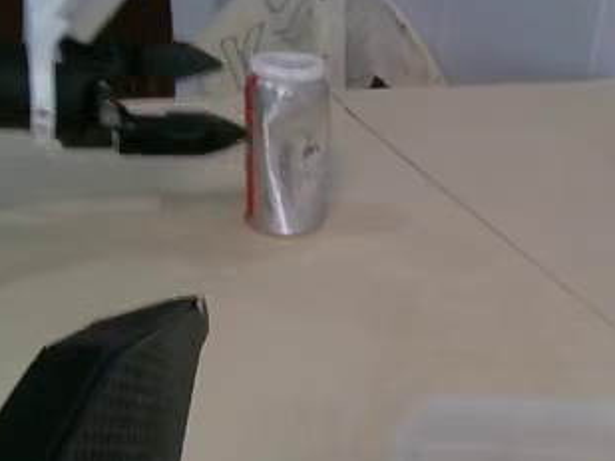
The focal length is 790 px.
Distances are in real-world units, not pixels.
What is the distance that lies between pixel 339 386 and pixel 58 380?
307 millimetres

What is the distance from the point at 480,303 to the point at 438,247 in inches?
2.66

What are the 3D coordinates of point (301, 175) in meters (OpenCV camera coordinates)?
(-0.003, -0.034, 0.496)

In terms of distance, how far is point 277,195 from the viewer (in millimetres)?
500

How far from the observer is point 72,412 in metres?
0.070

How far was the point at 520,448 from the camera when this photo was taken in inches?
12.68

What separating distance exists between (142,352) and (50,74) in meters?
0.409

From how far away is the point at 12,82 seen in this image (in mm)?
460

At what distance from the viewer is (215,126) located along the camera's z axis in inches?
19.88

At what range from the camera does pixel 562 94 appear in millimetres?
840

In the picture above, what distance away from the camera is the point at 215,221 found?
1.711ft

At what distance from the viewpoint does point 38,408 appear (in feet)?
0.235

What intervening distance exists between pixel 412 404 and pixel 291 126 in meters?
0.193

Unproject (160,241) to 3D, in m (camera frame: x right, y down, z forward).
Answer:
(-0.088, 0.007, 0.494)

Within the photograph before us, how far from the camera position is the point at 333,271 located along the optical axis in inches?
18.58

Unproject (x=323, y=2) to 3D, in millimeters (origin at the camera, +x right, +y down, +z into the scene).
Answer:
(31, -414, 1449)
